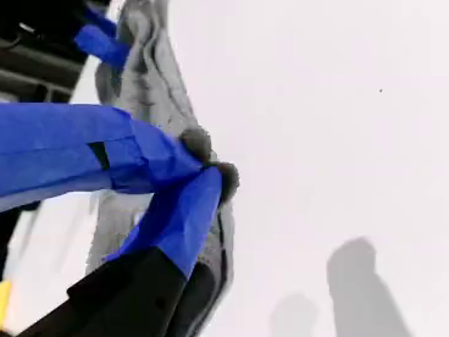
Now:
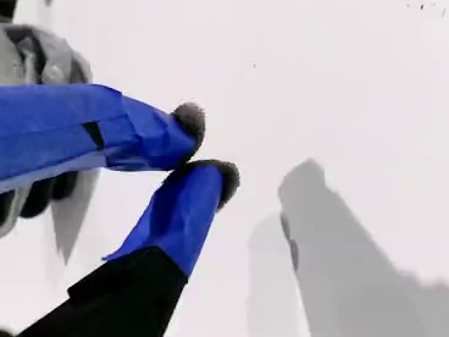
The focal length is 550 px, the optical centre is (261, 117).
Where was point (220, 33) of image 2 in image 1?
[350, 43]
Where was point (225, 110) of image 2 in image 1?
[341, 129]
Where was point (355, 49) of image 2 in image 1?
out of view
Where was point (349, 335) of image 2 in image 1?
out of view
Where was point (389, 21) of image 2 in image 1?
out of view
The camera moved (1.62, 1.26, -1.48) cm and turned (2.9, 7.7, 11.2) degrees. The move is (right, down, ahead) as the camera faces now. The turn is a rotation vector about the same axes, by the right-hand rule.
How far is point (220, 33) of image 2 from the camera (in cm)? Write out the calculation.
Match in image 1: (350, 43)
Lens distortion: small
Corrected for the turn = (350, 43) rotated by (-2.9, -7.7, -11.2) degrees = (262, 63)
Shift in x = 262 - 220 = 42 px
Pixels from centre = 262 - 261 = 1 px
Depth = (focal length * move right - pixels from centre * move ahead) / shift = (550 * 1.62 - 1 * (-1.48)) / 42 = (891 - (-1.48)) / 42 = 892.48 / 42 = 21.2 cm
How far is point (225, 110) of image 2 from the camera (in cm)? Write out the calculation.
Match in image 1: (341, 129)
Lens distortion: small
Corrected for the turn = (341, 129) rotated by (-2.9, -7.7, -11.2) degrees = (271, 148)
Shift in x = 271 - 225 = 46 px
Pixels from centre = 271 - 261 = 10 px
Depth = (focal length * move right - pixels from centre * move ahead) / shift = (550 * 1.62 - 10 * (-1.48)) / 46 = (891 - (-14.8)) / 46 = 905.8 / 46 = 19.7 cm
